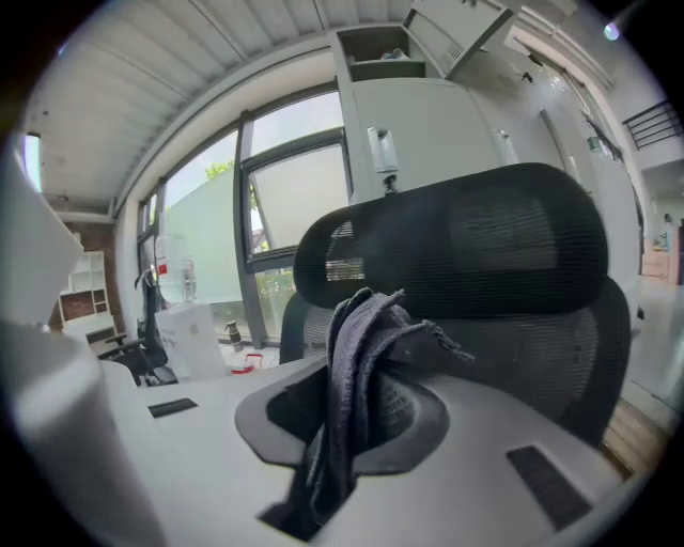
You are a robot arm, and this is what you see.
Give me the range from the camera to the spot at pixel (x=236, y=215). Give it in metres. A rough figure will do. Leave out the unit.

1.10

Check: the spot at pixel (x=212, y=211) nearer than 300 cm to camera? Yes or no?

Yes

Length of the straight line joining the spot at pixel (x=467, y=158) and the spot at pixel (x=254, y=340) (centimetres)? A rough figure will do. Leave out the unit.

159

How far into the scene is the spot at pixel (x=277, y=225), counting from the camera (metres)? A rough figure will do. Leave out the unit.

1.23

